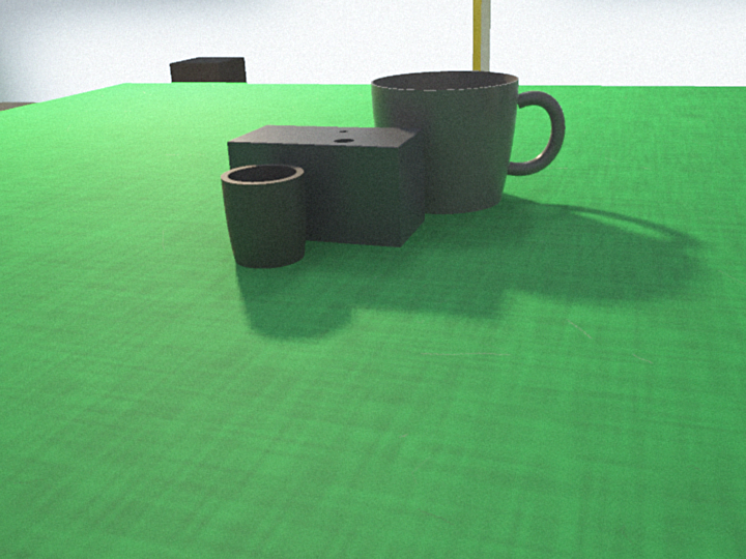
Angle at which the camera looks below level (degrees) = 22
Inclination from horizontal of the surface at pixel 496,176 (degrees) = 80
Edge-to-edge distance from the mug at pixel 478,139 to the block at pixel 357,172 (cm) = 0.6
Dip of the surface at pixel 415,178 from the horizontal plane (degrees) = 90
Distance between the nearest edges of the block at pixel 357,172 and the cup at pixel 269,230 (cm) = 0.8
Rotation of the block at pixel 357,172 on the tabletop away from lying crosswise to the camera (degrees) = 19
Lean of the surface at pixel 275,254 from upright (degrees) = 6
